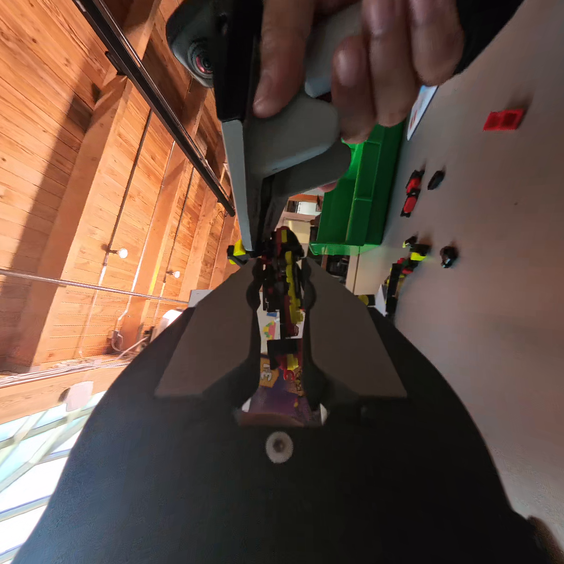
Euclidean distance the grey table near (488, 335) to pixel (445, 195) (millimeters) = 110
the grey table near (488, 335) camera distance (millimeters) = 107
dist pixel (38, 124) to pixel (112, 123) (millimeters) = 610
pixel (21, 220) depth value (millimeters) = 2114
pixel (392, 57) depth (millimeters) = 105
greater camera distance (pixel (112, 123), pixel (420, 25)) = pixel (112, 123)
